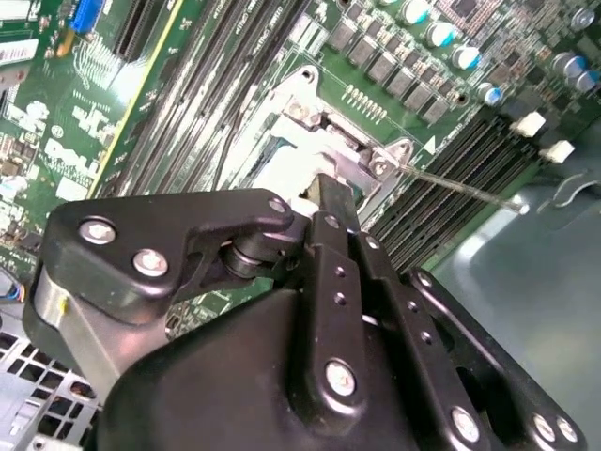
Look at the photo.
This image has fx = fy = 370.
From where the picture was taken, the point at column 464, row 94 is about one hundred sixty-four millimetres away.
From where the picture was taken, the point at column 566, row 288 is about one hundred forty-six millimetres away.
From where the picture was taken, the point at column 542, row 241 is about one hundred sixty-seven millimetres away.
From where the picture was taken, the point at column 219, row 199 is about one hundred five millimetres away.
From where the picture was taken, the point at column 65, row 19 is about one hundred thirty-six millimetres away.
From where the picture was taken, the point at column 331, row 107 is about one hundred sixty-eight millimetres away.
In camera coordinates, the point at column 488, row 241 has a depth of one hundred ninety-five millimetres.
